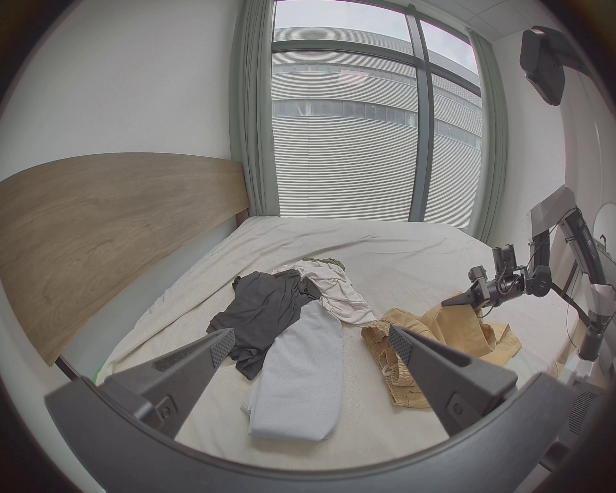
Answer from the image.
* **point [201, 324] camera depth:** 372 millimeters.
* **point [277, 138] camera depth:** 1290 millimeters.
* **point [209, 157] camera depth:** 794 millimeters.
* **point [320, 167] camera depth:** 1389 millimeters.
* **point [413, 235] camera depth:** 1024 millimeters.
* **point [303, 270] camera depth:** 570 millimeters.
